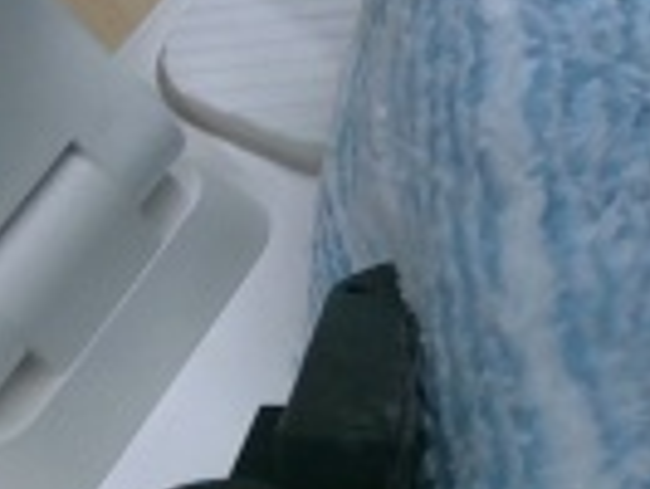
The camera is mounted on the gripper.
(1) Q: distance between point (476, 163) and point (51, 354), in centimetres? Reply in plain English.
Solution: The distance from point (476, 163) to point (51, 354) is 5.6 centimetres.
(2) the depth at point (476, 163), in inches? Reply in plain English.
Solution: From where the picture was taken, point (476, 163) is about 3.3 inches away.
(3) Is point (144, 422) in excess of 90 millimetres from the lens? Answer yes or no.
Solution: yes
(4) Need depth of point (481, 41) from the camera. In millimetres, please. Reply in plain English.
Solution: Relative to the camera, point (481, 41) sits at a depth of 85 millimetres.
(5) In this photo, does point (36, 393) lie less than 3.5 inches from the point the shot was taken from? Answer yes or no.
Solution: no
